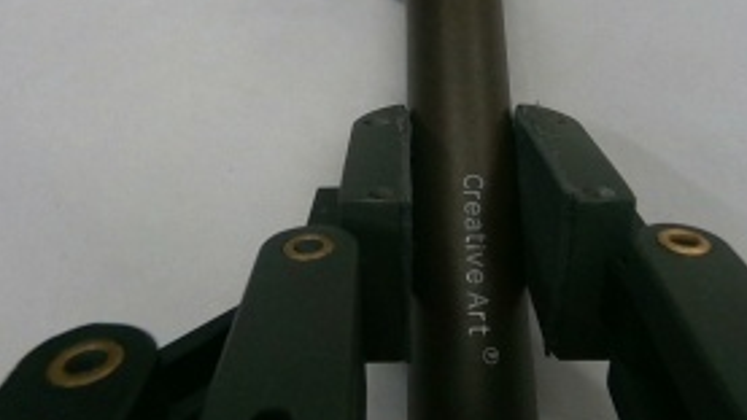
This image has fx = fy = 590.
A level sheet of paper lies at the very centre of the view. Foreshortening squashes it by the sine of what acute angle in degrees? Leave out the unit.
70
